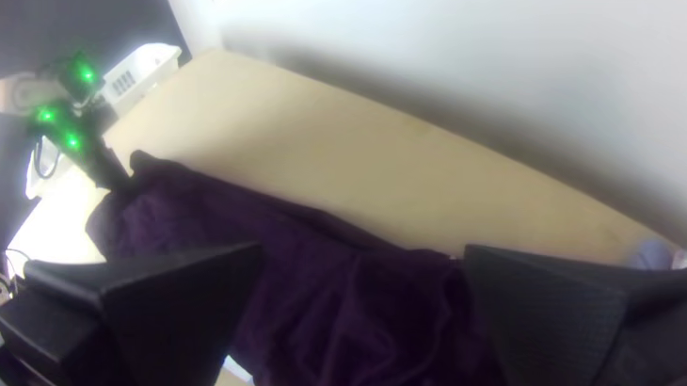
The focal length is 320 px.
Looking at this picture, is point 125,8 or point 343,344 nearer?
point 343,344

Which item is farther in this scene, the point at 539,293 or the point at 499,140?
the point at 499,140

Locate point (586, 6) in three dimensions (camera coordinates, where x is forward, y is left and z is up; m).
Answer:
(0.297, -0.336, 0.256)

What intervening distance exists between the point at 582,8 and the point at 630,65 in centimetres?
11.2

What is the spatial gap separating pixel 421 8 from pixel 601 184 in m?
0.481

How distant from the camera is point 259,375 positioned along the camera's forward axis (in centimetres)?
25.9

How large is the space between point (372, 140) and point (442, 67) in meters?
0.268

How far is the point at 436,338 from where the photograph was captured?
0.750 ft

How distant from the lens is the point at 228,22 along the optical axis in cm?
102.4

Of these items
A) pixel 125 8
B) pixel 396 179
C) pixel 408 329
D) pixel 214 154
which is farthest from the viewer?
pixel 125 8

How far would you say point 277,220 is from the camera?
35.5 cm

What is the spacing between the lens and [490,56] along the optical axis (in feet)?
1.571

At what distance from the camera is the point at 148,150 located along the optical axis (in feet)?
1.670

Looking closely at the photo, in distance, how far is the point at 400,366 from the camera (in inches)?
8.88

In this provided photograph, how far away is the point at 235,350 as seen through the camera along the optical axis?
11.22 inches

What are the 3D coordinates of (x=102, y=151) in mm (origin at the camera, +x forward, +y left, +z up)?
(363, 345, 51)

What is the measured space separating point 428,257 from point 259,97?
1.331 ft

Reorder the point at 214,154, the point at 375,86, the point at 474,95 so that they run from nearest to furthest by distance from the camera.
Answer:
the point at 214,154 → the point at 474,95 → the point at 375,86

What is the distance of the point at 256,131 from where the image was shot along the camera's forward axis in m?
0.484

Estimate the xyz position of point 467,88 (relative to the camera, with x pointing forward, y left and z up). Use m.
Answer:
(0.566, -0.237, 0.200)

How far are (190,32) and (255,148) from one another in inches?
51.99

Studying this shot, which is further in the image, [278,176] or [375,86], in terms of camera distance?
[375,86]

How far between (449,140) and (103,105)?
495 mm
